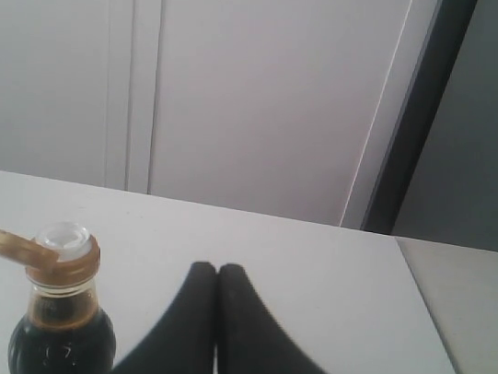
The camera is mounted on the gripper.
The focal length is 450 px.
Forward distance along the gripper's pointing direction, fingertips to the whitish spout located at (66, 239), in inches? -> 5.2 inches
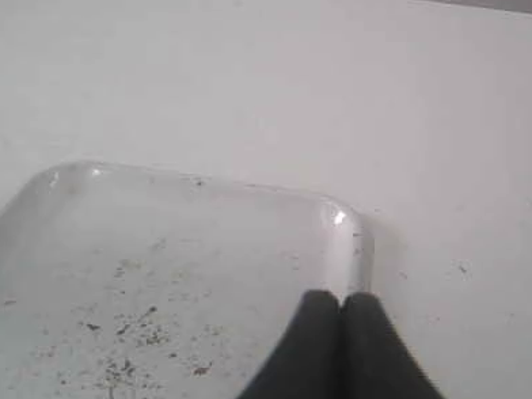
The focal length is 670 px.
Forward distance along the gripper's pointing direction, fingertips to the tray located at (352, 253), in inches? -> 8.9 inches
